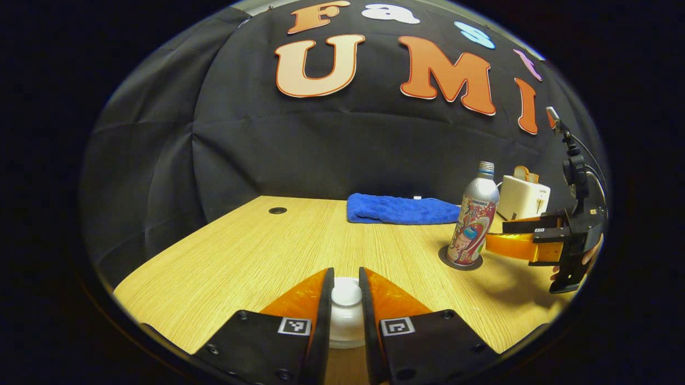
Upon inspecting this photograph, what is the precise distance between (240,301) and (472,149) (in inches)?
27.72

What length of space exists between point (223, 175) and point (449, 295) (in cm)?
74.7

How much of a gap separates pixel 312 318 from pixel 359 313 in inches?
1.25

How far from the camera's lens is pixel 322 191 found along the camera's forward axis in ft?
2.03

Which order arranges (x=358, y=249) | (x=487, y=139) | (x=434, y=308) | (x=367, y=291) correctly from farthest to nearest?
(x=487, y=139) → (x=358, y=249) → (x=434, y=308) → (x=367, y=291)

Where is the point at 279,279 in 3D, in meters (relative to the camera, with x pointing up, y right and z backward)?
(-0.141, -0.090, -0.213)

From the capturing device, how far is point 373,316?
7.6cm

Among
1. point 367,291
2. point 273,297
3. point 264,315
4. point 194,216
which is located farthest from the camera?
point 194,216

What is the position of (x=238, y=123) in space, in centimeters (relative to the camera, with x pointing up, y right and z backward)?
(28.1, -36.5, -50.0)

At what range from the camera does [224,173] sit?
558mm

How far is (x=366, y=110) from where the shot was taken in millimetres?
489

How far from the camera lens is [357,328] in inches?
2.89

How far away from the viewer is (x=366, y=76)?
0.44 m

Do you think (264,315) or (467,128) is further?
(467,128)

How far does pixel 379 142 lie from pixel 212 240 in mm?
541

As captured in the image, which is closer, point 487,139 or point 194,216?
point 487,139

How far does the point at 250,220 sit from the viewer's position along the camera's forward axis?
420mm

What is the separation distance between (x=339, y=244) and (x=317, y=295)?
23.5 centimetres

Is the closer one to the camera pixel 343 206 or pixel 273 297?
pixel 273 297

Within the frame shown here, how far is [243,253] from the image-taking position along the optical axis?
10.53 inches

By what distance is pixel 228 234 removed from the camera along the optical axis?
0.33 meters

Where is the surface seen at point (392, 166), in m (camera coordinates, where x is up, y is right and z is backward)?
(0.095, 0.161, -0.549)

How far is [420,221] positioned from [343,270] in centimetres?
25.9
